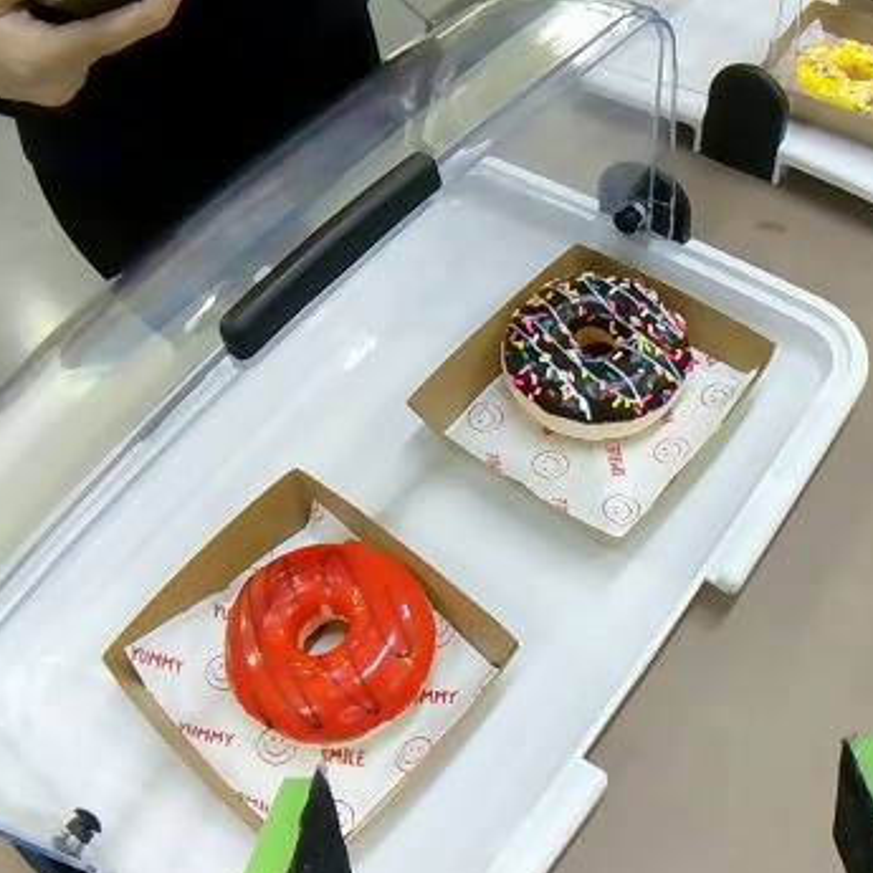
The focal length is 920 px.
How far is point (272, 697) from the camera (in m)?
0.359
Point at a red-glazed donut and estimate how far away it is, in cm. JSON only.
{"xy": [332, 697], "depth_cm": 35.8}
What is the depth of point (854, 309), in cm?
51.5
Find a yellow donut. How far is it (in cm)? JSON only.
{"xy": [856, 77], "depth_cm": 59.3}
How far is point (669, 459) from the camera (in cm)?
45.4
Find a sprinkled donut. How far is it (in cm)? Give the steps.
Location: (598, 363)
Endpoints: (536, 294), (659, 418)
Span in pixels = sqrt((659 - 536)^2 + (418 - 294)^2) = 175 px
Physical span ≈ 9.1 cm
Distance from the camera = focal length * physical span / span in pixels = 920 * 9.1 / 175 = 47.8 cm
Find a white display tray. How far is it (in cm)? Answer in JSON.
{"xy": [36, 730], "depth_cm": 37.8}
